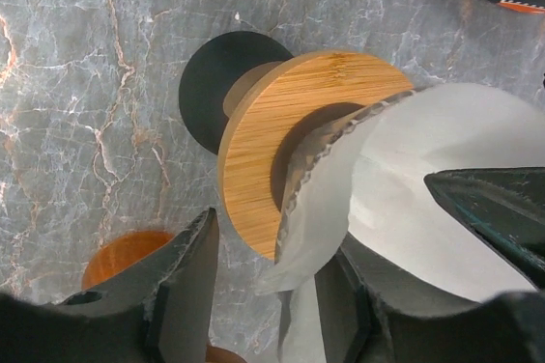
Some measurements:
How far the fingers are from the round wooden collar @ (326, 77), in cm?
5.9
